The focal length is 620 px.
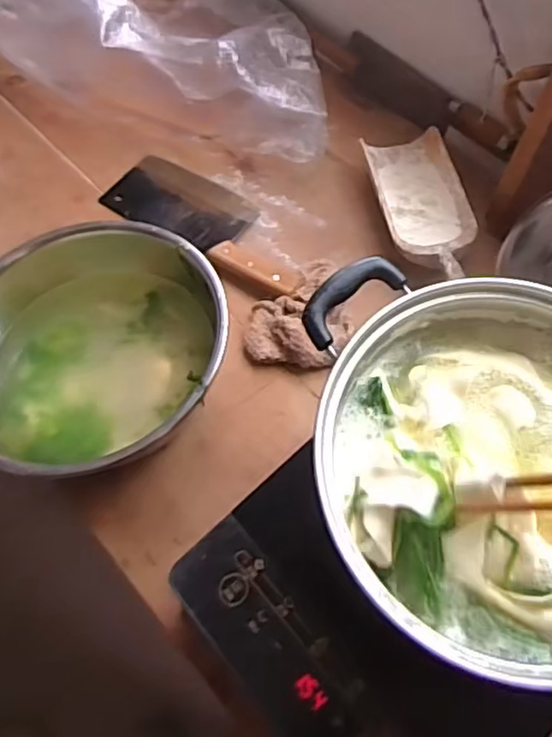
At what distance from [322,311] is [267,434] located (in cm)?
24.5

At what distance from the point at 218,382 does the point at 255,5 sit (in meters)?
0.57

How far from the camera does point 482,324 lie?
476 mm

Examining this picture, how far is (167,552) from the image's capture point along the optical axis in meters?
0.61

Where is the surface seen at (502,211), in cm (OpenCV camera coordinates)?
(26.9, -18.7, 69.4)

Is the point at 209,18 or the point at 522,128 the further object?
the point at 209,18

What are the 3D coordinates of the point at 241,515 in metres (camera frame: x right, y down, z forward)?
(-0.025, 0.118, 0.559)

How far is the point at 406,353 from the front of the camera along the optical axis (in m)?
0.48

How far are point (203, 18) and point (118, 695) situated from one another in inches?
48.26

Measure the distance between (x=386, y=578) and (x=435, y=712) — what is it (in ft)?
0.43

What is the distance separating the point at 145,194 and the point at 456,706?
2.057 ft

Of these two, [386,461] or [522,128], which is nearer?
[386,461]

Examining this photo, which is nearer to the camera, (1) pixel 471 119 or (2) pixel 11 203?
(1) pixel 471 119

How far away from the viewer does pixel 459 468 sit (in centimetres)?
43.3

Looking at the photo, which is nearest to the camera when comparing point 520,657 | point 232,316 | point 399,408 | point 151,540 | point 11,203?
point 520,657

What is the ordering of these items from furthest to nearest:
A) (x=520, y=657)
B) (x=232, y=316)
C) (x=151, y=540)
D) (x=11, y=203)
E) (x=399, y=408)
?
(x=11, y=203)
(x=232, y=316)
(x=151, y=540)
(x=399, y=408)
(x=520, y=657)

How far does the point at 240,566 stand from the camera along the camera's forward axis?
53.9 cm

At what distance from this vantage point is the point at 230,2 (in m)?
0.86

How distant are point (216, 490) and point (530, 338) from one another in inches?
13.17

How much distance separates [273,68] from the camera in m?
0.74

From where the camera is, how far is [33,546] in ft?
4.69

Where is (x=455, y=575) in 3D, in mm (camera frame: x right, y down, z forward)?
(119, 130, 422)

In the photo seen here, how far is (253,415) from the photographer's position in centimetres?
67.2
